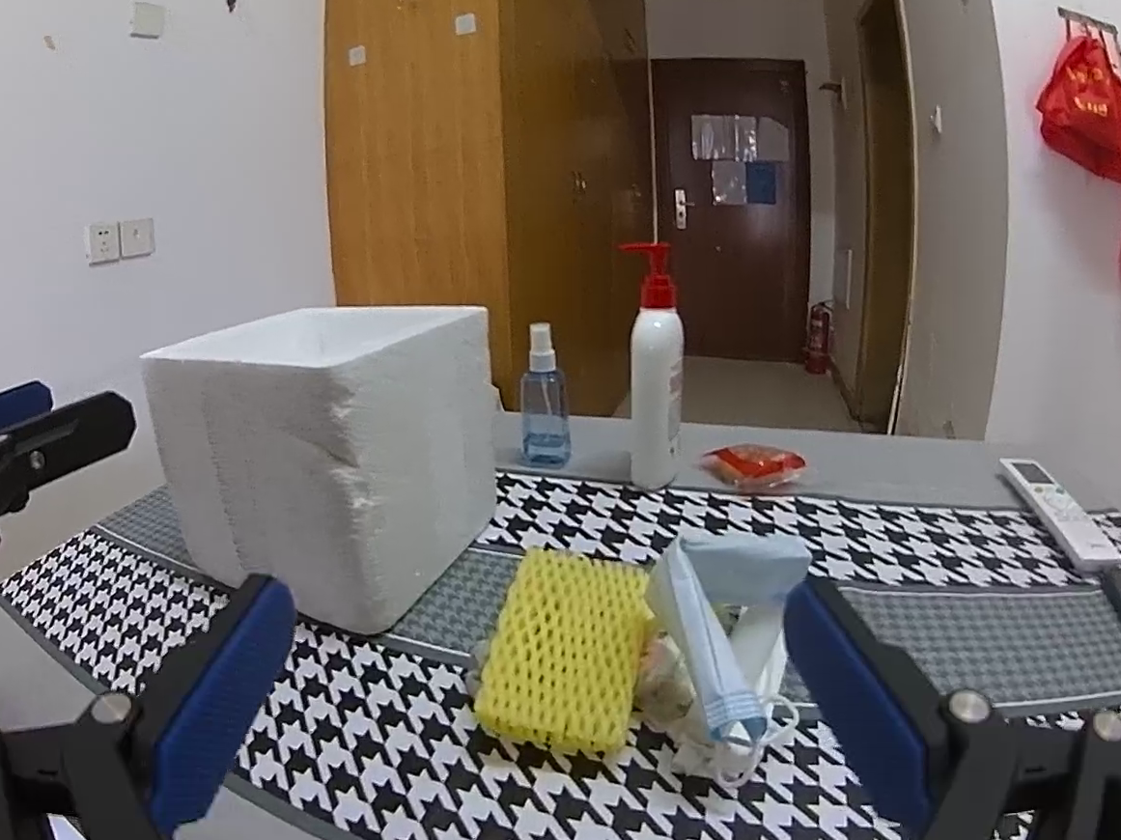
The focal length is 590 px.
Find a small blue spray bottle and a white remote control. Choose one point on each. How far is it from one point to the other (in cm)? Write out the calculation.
Small blue spray bottle: pixel (545, 404), depth ≈ 52.6 cm
White remote control: pixel (1027, 474), depth ≈ 40.2 cm
Difference in the image plane ≈ 44.8 cm
Depth difference = 52.6 − 40.2 = 12.4 cm
Straight-line distance = √(difference in the image plane² + depth difference²) = √(44.8² + 12.4²) = 46.5 cm
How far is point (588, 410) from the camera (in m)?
2.462
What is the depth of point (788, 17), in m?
2.998
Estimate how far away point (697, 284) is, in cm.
379.9
